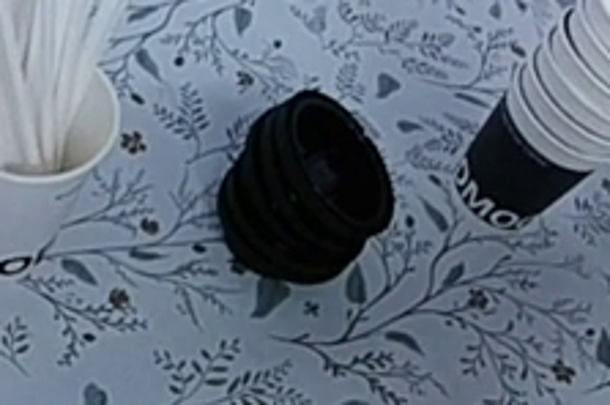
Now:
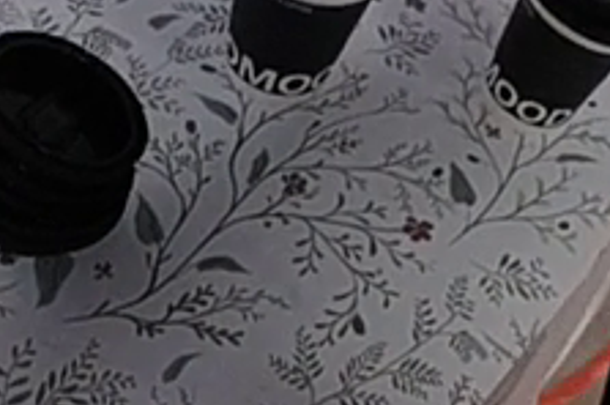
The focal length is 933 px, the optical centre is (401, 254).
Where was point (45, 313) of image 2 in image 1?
[256, 323]
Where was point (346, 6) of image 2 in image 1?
[573, 172]
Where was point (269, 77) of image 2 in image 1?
[486, 206]
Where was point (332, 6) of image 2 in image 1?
[563, 168]
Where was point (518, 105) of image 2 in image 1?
out of view
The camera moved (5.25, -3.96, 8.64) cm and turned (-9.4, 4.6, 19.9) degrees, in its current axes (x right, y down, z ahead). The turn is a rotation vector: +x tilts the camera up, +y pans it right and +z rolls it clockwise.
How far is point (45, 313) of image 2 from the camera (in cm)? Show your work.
Same point in image 1: (256, 323)
Lens distortion: too large to triangulate
Depth ≈ 42.5 cm
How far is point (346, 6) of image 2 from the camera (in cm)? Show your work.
Same point in image 1: (573, 172)
Lens distortion: too large to triangulate
Depth ≈ 48.5 cm
